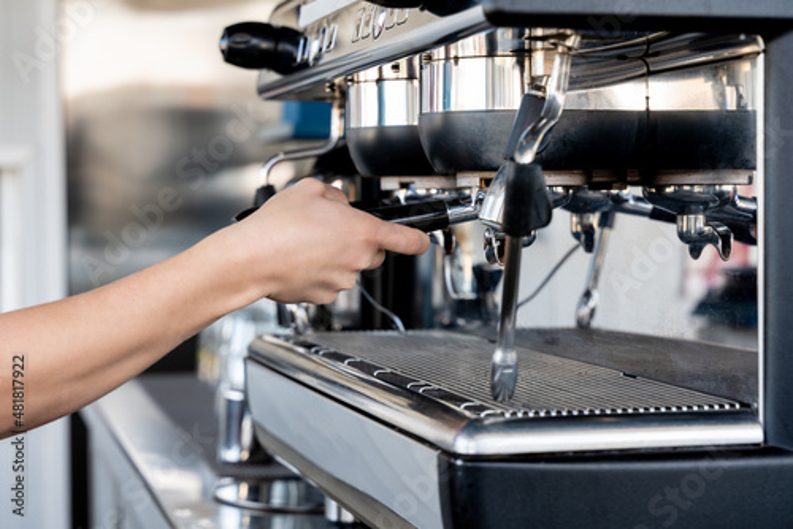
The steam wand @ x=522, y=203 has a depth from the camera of 134cm.
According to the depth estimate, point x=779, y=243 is 143cm from the camera.
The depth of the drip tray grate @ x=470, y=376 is 164cm.
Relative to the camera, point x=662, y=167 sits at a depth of 153cm.
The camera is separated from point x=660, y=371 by 160cm.
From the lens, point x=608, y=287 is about 178cm away.
